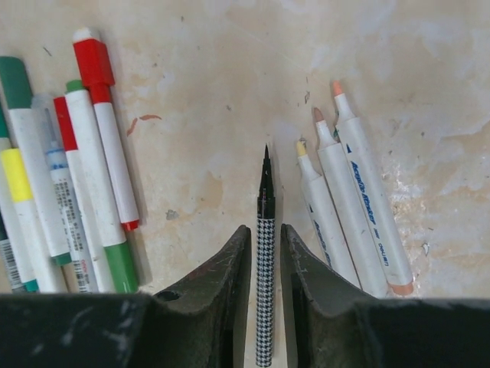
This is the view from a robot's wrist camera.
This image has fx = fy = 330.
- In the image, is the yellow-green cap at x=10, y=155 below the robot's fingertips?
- No.
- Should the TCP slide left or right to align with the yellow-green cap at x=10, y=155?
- Looks like left.
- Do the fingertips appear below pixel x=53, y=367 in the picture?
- No.
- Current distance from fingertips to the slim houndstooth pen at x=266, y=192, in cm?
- Around 3.0 cm, I'd say.
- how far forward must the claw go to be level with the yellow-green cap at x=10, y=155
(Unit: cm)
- Looks like 5.4 cm.
